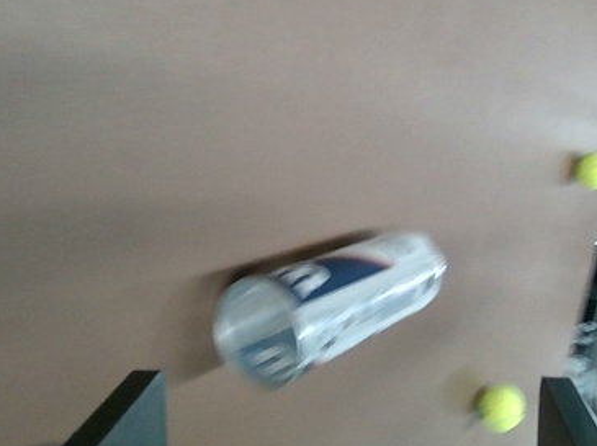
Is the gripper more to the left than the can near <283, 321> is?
no
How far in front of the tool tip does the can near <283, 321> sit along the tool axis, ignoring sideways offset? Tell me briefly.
Something like 9.9 inches.
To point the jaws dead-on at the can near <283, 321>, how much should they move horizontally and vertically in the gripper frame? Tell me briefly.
It's 2.4 inches to the left and 2.3 inches down.
